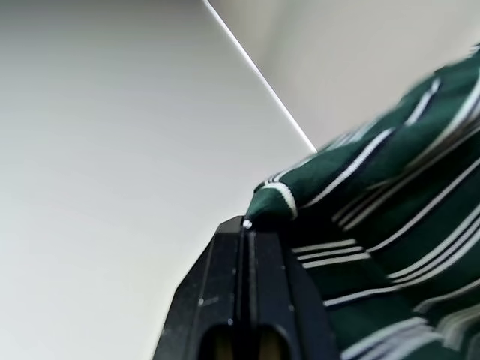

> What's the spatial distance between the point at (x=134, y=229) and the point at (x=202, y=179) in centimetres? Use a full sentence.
The actual distance between the point at (x=134, y=229) and the point at (x=202, y=179) is close to 23.0 cm.
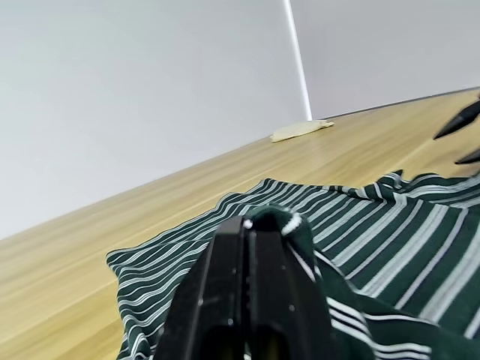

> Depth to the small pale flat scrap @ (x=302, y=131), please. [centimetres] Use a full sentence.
By my estimate, the small pale flat scrap @ (x=302, y=131) is 77.8 cm from the camera.
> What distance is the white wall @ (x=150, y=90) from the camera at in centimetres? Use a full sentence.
The distance between the camera and the white wall @ (x=150, y=90) comes out to 65.7 cm.
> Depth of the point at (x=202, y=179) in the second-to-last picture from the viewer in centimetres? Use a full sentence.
From the lens, the point at (x=202, y=179) in the second-to-last picture is about 67.3 cm away.
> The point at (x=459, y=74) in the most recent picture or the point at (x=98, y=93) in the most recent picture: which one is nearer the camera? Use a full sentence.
Weighing the point at (x=459, y=74) in the most recent picture against the point at (x=98, y=93) in the most recent picture for camera distance, the nearer is the point at (x=98, y=93) in the most recent picture.
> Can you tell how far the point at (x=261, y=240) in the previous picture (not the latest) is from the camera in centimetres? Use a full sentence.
The distance from the camera to the point at (x=261, y=240) in the previous picture (not the latest) is 7.3 cm.
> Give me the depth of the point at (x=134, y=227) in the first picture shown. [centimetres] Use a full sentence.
Relative to the camera, the point at (x=134, y=227) in the first picture shown sits at a depth of 53.7 cm.
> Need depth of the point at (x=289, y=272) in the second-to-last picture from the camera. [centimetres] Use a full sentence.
Looking through the camera, the point at (x=289, y=272) in the second-to-last picture is about 6.4 cm away.
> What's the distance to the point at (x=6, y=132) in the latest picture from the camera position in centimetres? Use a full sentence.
The point at (x=6, y=132) in the latest picture sits 49.5 cm from the camera.
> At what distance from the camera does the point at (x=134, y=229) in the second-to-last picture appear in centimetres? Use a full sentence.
The point at (x=134, y=229) in the second-to-last picture appears at a camera distance of 53.5 cm.
